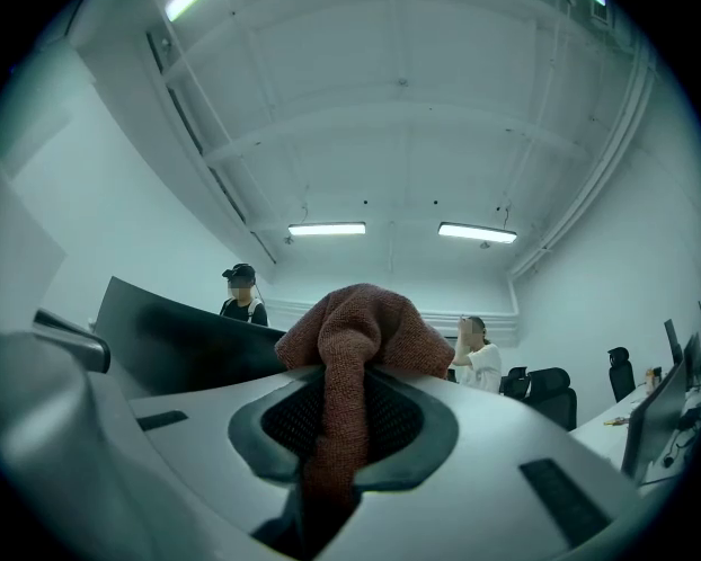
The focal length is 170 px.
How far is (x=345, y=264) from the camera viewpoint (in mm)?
3616

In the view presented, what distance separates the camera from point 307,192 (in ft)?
8.23

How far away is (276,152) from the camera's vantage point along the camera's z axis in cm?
194.8

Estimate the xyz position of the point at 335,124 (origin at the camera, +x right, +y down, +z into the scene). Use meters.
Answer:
(-0.164, -1.778, 1.527)

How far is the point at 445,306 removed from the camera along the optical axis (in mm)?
2827

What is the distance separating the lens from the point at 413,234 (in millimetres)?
2809

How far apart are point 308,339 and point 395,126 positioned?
236.5 cm

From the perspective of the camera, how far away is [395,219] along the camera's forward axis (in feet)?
8.22

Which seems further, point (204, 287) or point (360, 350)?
point (204, 287)

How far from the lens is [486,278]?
2.82 meters

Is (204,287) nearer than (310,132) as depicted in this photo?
No

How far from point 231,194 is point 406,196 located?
3.02 m

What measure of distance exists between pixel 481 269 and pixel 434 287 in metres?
1.09

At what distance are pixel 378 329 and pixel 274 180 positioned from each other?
3053 millimetres

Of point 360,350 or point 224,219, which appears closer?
point 360,350

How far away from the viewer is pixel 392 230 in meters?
2.64

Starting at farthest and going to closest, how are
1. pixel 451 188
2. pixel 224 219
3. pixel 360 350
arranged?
1. pixel 224 219
2. pixel 451 188
3. pixel 360 350

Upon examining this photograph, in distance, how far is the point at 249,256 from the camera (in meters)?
3.29

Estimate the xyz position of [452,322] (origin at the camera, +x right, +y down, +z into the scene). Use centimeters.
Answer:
(180.2, 74.8, 272.1)

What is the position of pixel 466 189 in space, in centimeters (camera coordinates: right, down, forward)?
(165.3, -128.9, 199.7)

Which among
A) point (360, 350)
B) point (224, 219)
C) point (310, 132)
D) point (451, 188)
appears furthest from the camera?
point (224, 219)

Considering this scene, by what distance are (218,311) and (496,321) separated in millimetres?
4856

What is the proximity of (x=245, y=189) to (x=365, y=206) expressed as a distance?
7.149 feet
